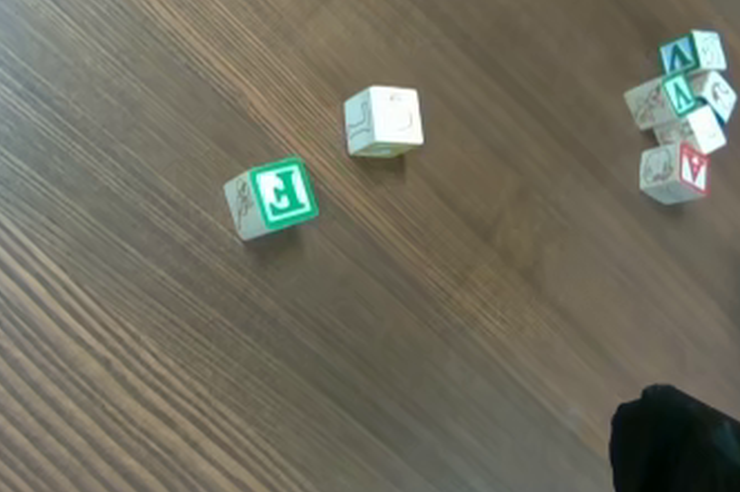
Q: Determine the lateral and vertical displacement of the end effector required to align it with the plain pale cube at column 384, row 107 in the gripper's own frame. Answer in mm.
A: You'd move 52 mm right and 64 mm down.
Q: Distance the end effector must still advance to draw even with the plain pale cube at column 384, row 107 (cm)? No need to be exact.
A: About 28 cm along the axis.
